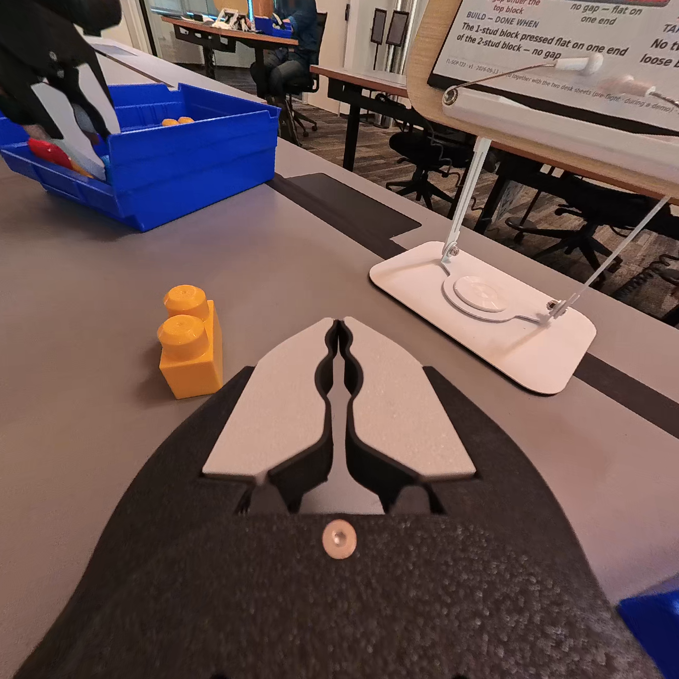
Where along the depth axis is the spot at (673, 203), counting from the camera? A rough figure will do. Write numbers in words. Ninety-four centimetres
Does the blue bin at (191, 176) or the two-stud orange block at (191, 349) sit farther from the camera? The blue bin
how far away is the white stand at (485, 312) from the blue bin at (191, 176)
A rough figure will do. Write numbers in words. Thirty-nine centimetres
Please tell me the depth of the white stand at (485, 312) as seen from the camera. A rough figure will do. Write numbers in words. Thirty centimetres
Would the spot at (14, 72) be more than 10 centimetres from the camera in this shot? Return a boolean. True
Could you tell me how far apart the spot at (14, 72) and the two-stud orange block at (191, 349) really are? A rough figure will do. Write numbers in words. Thirty centimetres
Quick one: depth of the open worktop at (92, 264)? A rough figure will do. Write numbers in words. Twenty-nine centimetres
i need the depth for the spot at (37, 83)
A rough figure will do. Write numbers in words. Twenty-five centimetres
